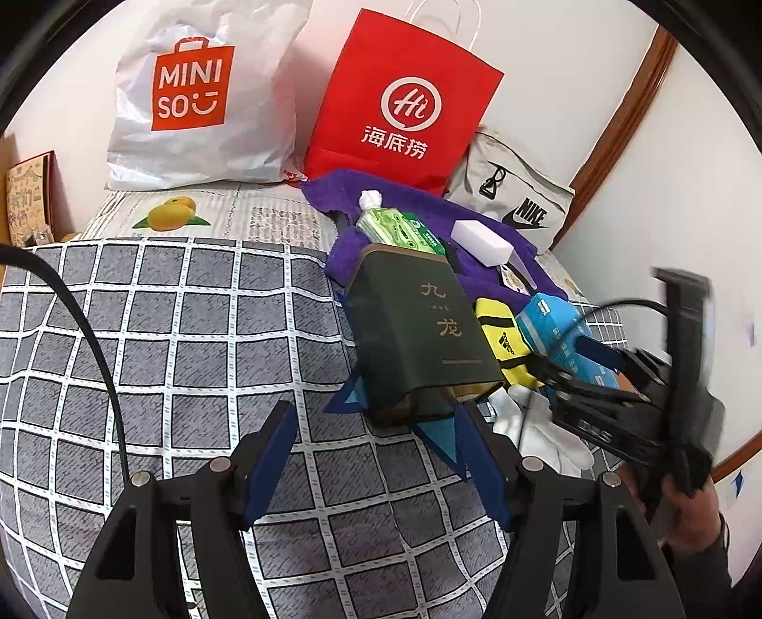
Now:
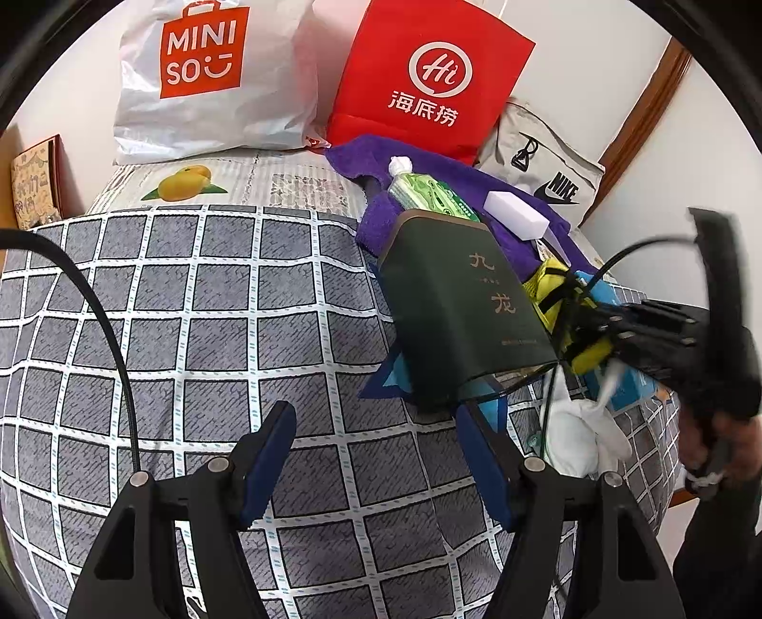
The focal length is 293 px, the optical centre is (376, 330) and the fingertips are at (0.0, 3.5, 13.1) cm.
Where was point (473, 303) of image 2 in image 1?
[421, 328]
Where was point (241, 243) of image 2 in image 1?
[222, 274]
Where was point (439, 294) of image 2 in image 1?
[392, 320]
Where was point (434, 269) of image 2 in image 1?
[388, 299]
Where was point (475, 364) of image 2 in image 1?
[418, 381]
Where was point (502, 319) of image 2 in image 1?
[447, 341]
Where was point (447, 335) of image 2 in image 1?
[395, 357]
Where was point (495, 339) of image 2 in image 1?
[438, 359]
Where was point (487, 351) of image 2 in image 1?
[430, 370]
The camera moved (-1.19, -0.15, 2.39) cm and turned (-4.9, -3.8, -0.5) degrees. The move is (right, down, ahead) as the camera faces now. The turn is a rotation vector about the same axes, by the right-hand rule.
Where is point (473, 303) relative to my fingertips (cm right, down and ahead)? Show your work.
Same point in image 1: (421, 328)
Lens distortion: too large to triangulate
Depth ~ 14.8 cm
Right of the camera ~ 5.1 cm
Down from the camera ~ -1.4 cm
From the fingertips = (right, down, depth) - fingertips = (5.1, -1.4, 14.8) - (0.0, 3.5, 13.1) = (5.1, -4.9, 1.7) cm
Between the fingers? no
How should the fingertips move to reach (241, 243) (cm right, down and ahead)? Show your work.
Same point in image 1: (222, 274)
Lens distortion: too large to triangulate
Depth ~ 17.9 cm
Right of the camera ~ -9.2 cm
Down from the camera ~ -6.0 cm
From the fingertips = (right, down, depth) - fingertips = (-9.2, -6.0, 17.9) - (0.0, 3.5, 13.1) = (-9.2, -9.5, 4.8) cm
Between the fingers? no
